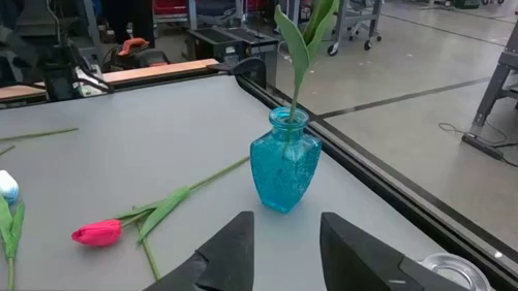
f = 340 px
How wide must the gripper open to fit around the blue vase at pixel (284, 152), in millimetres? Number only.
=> 83
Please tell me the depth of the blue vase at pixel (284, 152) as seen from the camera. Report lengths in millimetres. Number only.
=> 380
